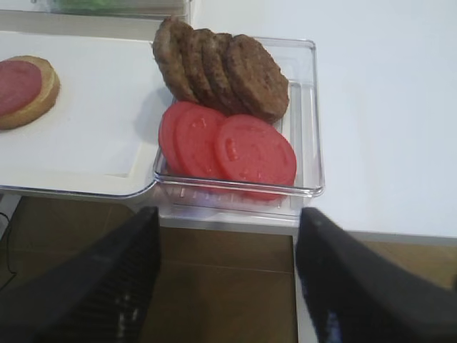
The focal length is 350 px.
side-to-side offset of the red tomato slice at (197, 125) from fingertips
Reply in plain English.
Looks like 2.6 cm to the left.
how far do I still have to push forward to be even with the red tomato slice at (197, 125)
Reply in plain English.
About 18.1 cm.
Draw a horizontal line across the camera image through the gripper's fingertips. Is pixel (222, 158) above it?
Yes.
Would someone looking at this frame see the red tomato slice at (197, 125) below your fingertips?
No.
